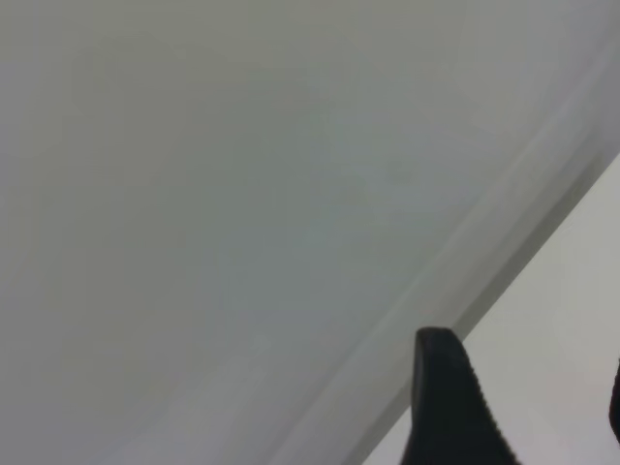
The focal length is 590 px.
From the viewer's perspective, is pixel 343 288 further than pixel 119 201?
Yes

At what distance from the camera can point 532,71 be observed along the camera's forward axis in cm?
63.3

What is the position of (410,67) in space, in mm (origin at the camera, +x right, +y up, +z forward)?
(81, 148, 515)

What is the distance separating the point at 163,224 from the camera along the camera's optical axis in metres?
0.42

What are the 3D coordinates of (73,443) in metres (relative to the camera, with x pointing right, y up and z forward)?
(-0.180, -0.152, 0.444)

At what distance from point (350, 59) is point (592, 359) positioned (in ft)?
1.21

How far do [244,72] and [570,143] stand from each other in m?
0.48

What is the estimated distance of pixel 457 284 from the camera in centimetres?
69.2

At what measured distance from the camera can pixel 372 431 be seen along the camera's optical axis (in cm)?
61.7

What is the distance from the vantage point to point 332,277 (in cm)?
55.6

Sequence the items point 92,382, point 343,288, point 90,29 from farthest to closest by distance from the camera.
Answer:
point 343,288, point 92,382, point 90,29

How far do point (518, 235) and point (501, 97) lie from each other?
0.20m

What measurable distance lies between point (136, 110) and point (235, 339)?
21.7cm

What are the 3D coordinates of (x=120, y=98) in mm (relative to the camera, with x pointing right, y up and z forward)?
(-121, 87, 368)

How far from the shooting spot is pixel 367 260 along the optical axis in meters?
0.58

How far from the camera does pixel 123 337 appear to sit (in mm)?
436

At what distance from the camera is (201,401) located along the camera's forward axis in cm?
50.9

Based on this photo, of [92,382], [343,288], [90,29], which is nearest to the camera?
[90,29]

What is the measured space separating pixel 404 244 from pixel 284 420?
0.21 metres

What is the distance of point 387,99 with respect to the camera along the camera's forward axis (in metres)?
0.51

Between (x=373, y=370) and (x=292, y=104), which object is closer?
(x=292, y=104)

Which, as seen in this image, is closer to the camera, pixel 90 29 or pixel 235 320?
pixel 90 29

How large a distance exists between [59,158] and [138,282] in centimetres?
10.6
